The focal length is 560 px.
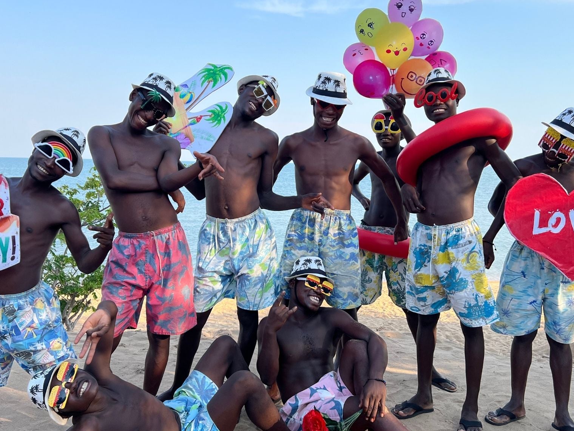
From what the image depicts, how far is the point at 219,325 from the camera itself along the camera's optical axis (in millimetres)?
8179

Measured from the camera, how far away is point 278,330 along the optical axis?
12.8ft

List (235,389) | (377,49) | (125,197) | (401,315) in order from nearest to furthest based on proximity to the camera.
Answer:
(235,389) < (125,197) < (377,49) < (401,315)

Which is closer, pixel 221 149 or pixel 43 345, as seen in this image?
pixel 43 345

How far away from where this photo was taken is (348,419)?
338 cm

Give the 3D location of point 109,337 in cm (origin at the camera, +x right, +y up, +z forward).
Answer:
(-105, -72, 326)

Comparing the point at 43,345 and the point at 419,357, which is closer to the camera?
the point at 43,345

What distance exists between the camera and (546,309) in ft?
14.0

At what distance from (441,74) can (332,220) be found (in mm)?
1415

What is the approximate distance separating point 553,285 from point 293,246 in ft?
6.49

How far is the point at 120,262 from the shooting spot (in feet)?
13.0

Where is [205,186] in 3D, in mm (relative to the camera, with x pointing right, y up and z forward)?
(-668, 241, 4537)

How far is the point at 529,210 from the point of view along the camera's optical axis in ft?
13.8

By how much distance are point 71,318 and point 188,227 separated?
14.8 metres

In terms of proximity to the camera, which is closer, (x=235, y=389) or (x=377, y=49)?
(x=235, y=389)

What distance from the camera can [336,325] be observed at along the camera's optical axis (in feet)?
12.8

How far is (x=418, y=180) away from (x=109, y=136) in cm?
243

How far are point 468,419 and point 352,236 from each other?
1.59m

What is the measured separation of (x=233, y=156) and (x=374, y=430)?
2291mm

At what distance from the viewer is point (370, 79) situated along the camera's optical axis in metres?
5.05

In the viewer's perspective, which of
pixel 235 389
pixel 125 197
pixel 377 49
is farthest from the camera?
pixel 377 49

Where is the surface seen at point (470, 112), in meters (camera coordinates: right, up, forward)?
(1.36, 0.77, 4.19)

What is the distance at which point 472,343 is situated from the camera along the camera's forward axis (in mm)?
4203
